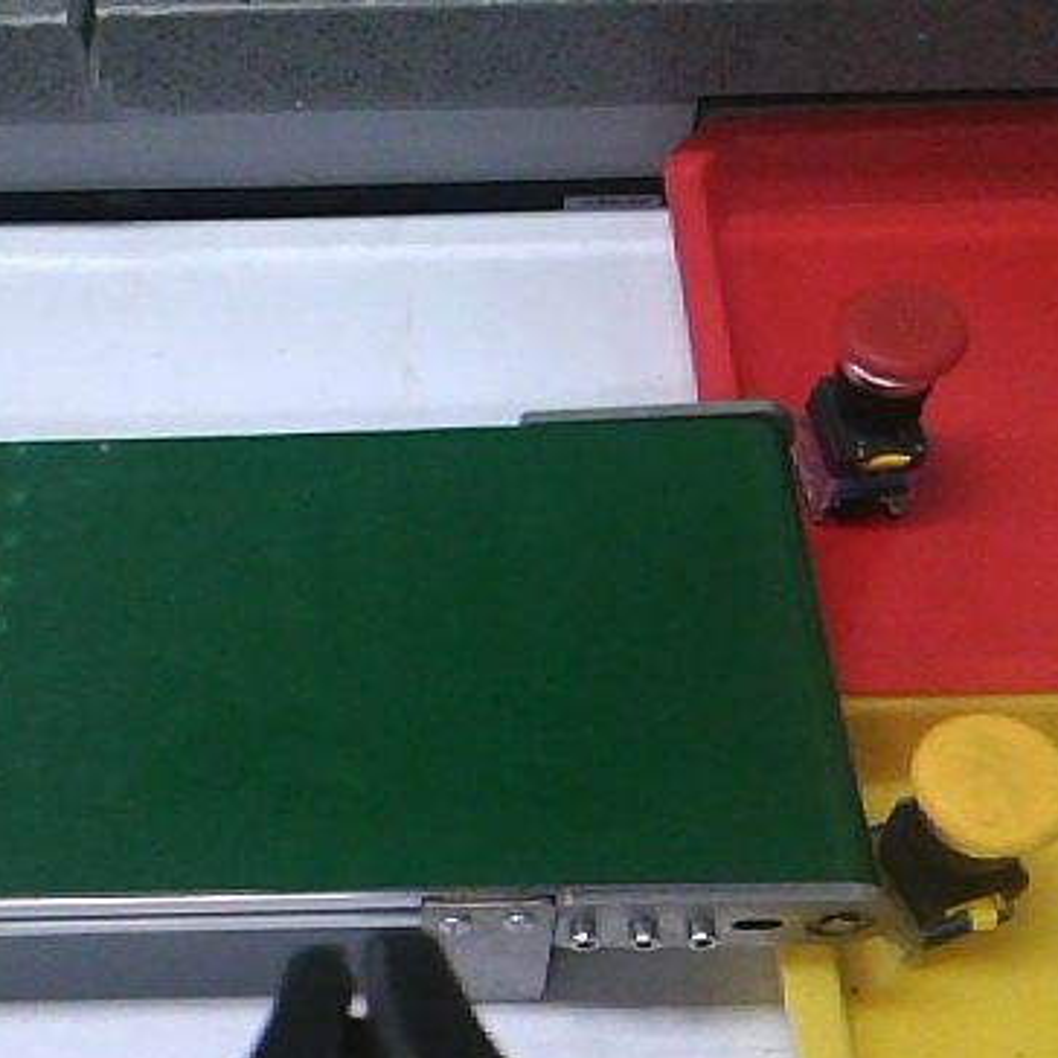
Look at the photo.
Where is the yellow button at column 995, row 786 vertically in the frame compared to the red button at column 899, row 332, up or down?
down

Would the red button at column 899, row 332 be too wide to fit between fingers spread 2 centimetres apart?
yes

